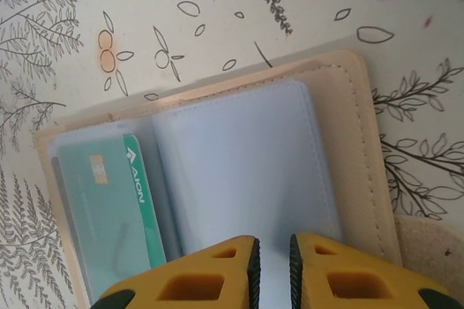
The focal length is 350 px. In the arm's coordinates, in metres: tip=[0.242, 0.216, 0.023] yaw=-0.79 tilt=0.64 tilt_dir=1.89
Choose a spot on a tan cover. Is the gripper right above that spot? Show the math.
Tan cover: pixel (336, 79)
Spot straight below the gripper: (288, 241)
Gap right in the image ≈ 0.011 m
Gap up in the image ≈ 0.045 m
Image right, in the arm's axes = (cos(yaw), sin(yaw)) = (cos(-0.79), sin(-0.79)) = (0.704, -0.710)
Image up, in the arm's axes = (-sin(yaw), cos(yaw)) = (0.710, 0.704)
Move = gap right · image right + gap up · image up = 0.011 · (0.704, -0.710) + 0.045 · (0.710, 0.704) = (0.040, 0.024) m
New position = tip + move = (0.242, 0.216) + (0.040, 0.024) = (0.282, 0.240) m
Distance to move = √(0.040² + 0.024²) = 0.047 m
Lined up (within 0.02 m)? 0.047 ≥ 0.02, so no
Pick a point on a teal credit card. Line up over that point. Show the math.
Teal credit card: pixel (107, 192)
Spot straight below the gripper: (288, 241)
Gap right in the image ≈ -0.068 m
Gap up in the image ≈ 0.004 m
Image right, in the arm's axes = (cos(yaw), sin(yaw)) = (cos(-0.79), sin(-0.79)) = (0.704, -0.710)
Image up, in the arm's axes = (-sin(yaw), cos(yaw)) = (0.710, 0.704)
Move = gap right · image right + gap up · image up = -0.068 · (0.704, -0.710) + 0.004 · (0.710, 0.704) = (-0.045, 0.051) m
New position = tip + move = (0.242, 0.216) + (-0.045, 0.051) = (0.197, 0.267) m
Distance to move = √((-0.045)² + 0.051²) = 0.068 m
Lined up before moving (within 0.02 m)? 0.068 ≥ 0.02, so no
